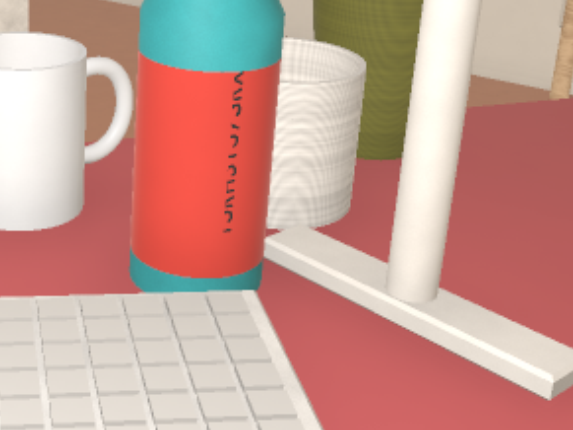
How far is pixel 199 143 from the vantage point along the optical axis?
0.50 m

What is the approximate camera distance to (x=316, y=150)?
0.61 meters

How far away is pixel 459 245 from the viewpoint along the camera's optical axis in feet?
2.06

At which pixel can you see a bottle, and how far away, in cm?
(205, 101), 49.5 cm

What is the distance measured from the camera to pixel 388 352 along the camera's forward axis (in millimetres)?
520

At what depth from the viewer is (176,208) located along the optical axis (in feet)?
1.70

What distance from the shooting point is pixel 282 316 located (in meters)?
0.54

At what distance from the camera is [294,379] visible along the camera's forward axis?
1.527ft

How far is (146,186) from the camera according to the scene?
20.59 inches

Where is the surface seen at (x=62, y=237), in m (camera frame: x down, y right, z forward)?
(0.012, -0.117, 0.587)
